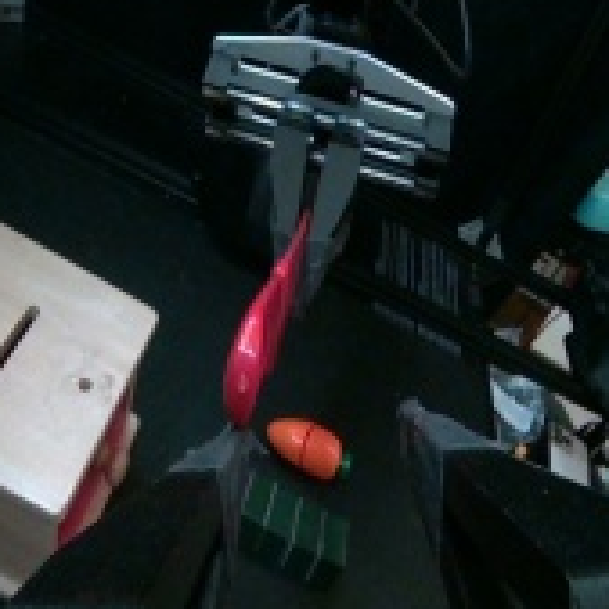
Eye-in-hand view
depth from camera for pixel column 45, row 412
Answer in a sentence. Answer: Looking through the camera, pixel column 45, row 412 is about 36.7 cm away.
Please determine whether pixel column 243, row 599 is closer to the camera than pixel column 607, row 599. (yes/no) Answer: No.
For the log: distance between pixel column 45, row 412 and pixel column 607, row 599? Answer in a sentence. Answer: From pixel column 45, row 412 to pixel column 607, row 599 it is 36.3 cm.
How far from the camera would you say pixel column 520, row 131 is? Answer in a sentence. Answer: Pixel column 520, row 131 appears at a camera distance of 94.6 cm.
